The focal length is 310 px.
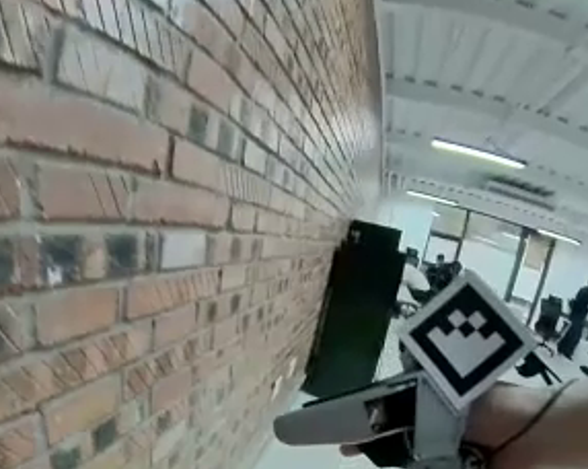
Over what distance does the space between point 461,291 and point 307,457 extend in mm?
1588

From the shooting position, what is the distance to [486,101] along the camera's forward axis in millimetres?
3405

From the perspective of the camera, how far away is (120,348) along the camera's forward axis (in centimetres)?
33.5

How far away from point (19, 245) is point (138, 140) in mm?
178

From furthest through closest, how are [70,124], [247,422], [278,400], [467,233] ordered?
1. [467,233]
2. [278,400]
3. [247,422]
4. [70,124]

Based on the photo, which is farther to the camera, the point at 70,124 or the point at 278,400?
the point at 278,400

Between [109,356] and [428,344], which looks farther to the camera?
[109,356]

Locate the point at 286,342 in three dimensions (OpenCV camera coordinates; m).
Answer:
(-0.024, 0.442, 1.229)

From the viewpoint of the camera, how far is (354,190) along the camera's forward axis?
2.291 metres

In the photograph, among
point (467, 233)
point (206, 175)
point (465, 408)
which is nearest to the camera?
point (465, 408)

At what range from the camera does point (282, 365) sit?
1.251 m

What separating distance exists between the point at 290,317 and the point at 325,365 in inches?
38.79

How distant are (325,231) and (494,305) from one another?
1386 millimetres

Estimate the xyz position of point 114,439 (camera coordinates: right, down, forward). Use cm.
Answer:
(-25.1, 27.4, 32.0)

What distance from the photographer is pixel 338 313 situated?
200.8cm

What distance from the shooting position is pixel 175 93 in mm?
384

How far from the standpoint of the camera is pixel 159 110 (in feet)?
1.188

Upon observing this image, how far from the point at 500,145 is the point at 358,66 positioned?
347.3 centimetres

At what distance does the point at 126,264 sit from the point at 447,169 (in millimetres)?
6351

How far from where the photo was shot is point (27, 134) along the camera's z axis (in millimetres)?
209

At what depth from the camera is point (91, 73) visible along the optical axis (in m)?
0.261

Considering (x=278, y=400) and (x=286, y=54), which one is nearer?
(x=286, y=54)

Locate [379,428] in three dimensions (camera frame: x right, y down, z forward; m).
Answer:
(0.065, 0.132, 0.188)
